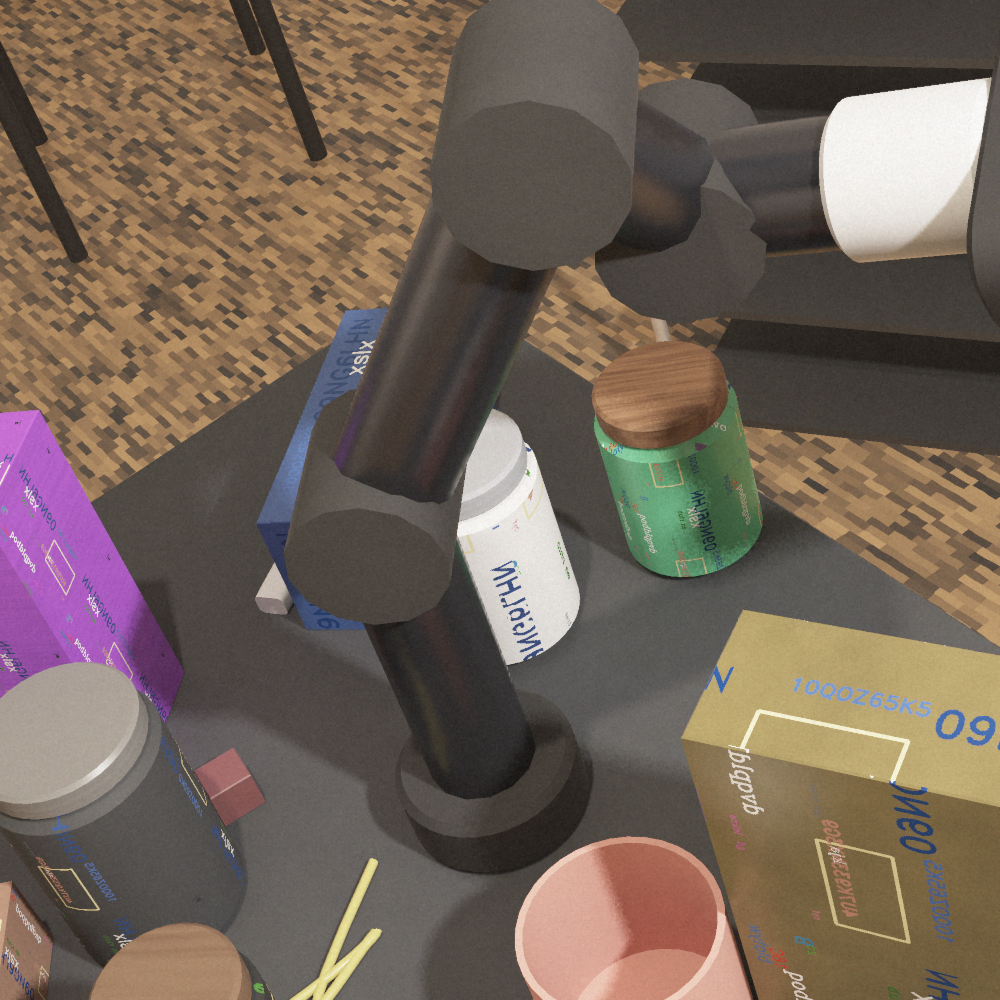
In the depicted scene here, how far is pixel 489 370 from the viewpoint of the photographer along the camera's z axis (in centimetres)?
69.2

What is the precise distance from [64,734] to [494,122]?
36.3cm

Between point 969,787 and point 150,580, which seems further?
point 150,580

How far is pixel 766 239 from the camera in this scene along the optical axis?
0.716m

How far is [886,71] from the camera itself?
6.568ft

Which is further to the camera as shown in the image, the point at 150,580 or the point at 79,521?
the point at 150,580

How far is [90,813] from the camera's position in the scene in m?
0.808

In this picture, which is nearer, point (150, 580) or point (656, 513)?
point (656, 513)

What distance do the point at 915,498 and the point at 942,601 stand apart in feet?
0.495

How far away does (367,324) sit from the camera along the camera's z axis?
106.5 centimetres

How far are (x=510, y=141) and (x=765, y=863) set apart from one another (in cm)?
27.6

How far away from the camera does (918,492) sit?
201.8 centimetres

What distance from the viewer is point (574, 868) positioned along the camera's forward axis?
773 mm

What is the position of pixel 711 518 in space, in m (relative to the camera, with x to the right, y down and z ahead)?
(0.105, 0.009, 0.946)

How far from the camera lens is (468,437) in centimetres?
72.0

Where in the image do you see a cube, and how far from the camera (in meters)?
(229, 786), 0.925 meters

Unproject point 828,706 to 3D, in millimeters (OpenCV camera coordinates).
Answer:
(112, 70, 648)

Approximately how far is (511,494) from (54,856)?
26.4 centimetres
